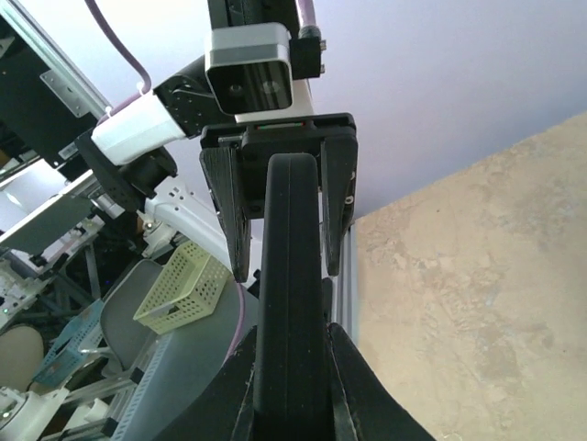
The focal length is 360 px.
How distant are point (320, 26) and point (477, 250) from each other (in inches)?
18.08

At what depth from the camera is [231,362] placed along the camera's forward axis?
7.0cm

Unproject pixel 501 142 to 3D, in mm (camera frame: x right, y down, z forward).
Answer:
(408, -149, 700)

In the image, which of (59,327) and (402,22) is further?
(59,327)

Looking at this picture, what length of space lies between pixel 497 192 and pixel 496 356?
0.297m

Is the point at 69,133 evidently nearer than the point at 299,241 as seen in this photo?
No

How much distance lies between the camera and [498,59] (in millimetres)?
625

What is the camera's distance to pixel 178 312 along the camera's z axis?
0.837 meters

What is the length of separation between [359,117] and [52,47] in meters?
0.625

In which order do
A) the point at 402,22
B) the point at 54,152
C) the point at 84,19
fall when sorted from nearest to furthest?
the point at 402,22, the point at 84,19, the point at 54,152

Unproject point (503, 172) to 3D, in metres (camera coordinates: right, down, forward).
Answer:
(0.361, -0.079, 0.611)

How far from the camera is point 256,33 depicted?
17.3cm

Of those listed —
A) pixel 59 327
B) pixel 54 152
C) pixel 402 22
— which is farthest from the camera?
pixel 59 327

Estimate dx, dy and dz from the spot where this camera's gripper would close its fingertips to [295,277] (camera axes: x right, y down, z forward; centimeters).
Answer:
(0.0, -2.2, -2.6)

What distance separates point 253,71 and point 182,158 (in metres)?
0.687

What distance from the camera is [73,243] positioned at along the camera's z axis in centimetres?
335.9

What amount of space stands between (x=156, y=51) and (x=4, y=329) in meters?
2.861

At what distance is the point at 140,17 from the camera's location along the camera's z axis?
66.2 centimetres

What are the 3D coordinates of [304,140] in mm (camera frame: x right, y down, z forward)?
(7, -48, 220)

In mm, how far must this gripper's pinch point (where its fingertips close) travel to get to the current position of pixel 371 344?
445

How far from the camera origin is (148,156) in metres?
0.509

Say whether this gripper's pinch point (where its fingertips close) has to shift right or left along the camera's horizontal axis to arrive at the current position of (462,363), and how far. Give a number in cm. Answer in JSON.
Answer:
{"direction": "right", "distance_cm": 19.2}

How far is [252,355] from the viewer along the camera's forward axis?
7.2cm

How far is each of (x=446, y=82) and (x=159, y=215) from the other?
55.3 centimetres

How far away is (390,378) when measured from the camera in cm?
44.5

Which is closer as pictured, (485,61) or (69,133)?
(485,61)

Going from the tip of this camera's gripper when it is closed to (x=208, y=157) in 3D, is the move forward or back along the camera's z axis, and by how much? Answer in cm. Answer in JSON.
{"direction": "forward", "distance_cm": 11.8}
